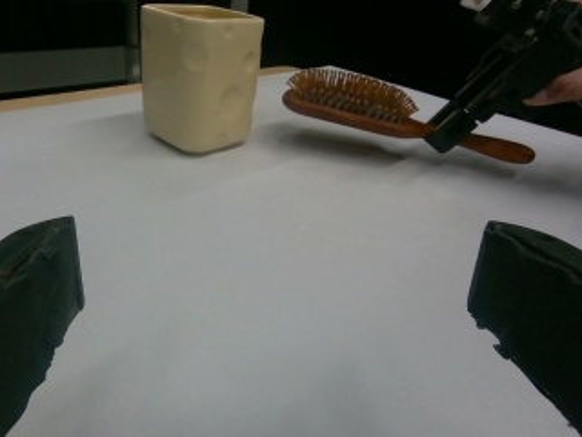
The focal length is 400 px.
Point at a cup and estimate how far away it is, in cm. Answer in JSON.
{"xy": [202, 40], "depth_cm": 29.6}
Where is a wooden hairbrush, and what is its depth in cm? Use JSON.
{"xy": [344, 97], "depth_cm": 37.4}
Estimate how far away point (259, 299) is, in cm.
21.2
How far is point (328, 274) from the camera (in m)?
0.236
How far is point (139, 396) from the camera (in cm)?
15.9
